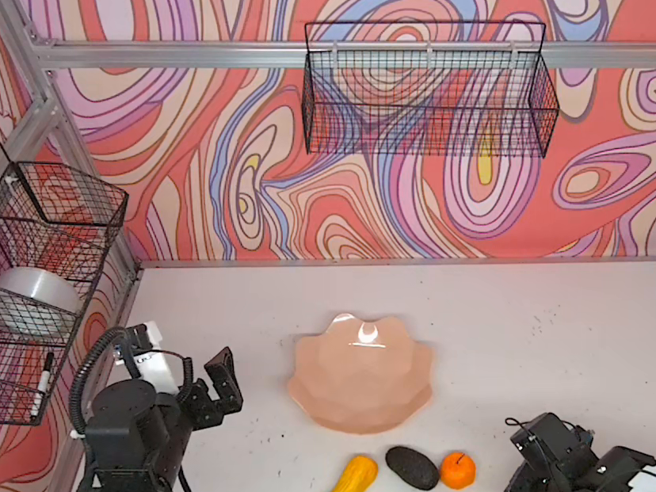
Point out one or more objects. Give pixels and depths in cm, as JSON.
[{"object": "silver tape roll", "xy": [43, 282], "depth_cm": 76.1}]
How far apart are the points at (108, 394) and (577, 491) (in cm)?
49.8
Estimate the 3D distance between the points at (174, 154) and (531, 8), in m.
0.668
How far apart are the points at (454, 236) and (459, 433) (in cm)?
45.2
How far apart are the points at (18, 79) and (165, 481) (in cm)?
72.4
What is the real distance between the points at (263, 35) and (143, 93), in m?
0.237
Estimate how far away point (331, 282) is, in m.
1.256
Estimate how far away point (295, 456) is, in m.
0.954
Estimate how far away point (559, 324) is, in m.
1.144
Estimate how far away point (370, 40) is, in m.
0.937
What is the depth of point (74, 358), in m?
0.769
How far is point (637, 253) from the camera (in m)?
1.293
